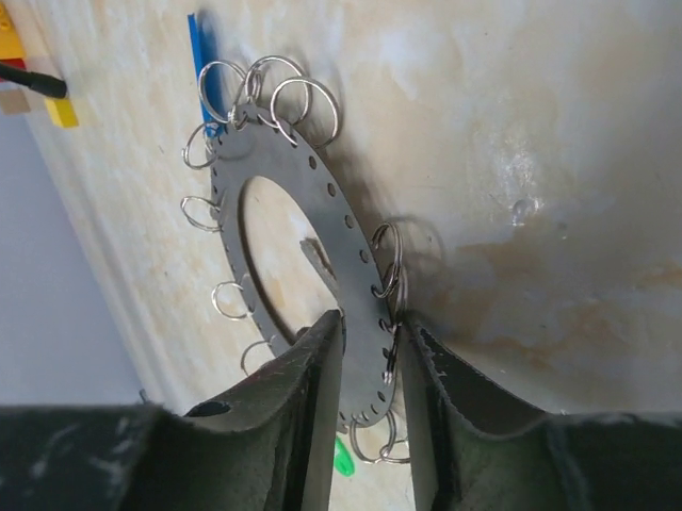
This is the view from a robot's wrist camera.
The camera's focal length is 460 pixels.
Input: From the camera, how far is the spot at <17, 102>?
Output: 0.653 metres
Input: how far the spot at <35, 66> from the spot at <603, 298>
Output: 0.599 metres
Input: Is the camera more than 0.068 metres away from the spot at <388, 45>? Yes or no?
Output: yes
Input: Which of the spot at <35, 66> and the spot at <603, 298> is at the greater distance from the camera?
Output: the spot at <35, 66>
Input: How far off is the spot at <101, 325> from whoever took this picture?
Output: 0.852 metres
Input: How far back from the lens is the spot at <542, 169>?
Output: 0.093 metres
